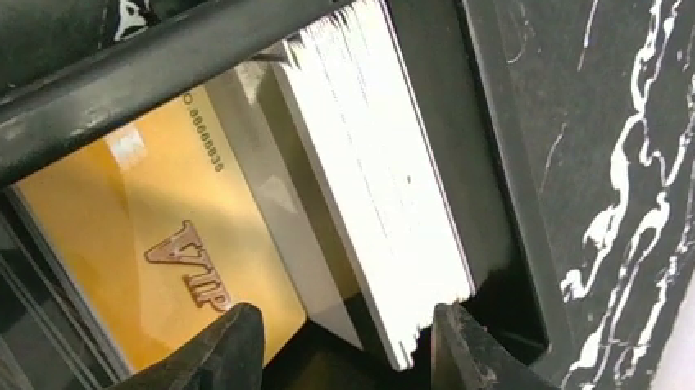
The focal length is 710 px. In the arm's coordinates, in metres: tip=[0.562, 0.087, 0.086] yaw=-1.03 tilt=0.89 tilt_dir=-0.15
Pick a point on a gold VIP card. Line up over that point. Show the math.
Gold VIP card: at (158, 241)
Where the gripper would land: (234, 267)
Gap right in the picture ~ -0.021 m
Gap up in the picture ~ 0.010 m
Picture right, in the arm's axes = (cos(yaw), sin(yaw)) = (cos(-1.03), sin(-1.03)) = (0.515, -0.857)
Picture up, in the arm's axes = (-sin(yaw), cos(yaw)) = (0.857, 0.515)
Move = gap right * picture right + gap up * picture up = -0.021 * (0.515, -0.857) + 0.010 * (0.857, 0.515) = (-0.002, 0.023) m
Target = tip + move = (0.562, 0.087) + (-0.002, 0.023) = (0.560, 0.110) m
Distance to move = sqrt((-0.002)**2 + 0.023**2) = 0.023 m
Lined up already (within 0.02 m)? 0.023 >= 0.02, so no
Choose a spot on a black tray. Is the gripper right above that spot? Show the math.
Black tray: at (177, 31)
Where the gripper would land: (234, 267)
Gap right in the picture ~ -0.037 m
Gap up in the picture ~ 0.056 m
Picture right, in the arm's axes = (cos(yaw), sin(yaw)) = (cos(-1.03), sin(-1.03)) = (0.515, -0.857)
Picture up, in the arm's axes = (-sin(yaw), cos(yaw)) = (0.857, 0.515)
Move = gap right * picture right + gap up * picture up = -0.037 * (0.515, -0.857) + 0.056 * (0.857, 0.515) = (0.029, 0.061) m
Target = tip + move = (0.562, 0.087) + (0.029, 0.061) = (0.591, 0.148) m
Distance to move = sqrt(0.029**2 + 0.061**2) = 0.068 m
Lined up (within 0.02 m)? 0.068 >= 0.02, so no
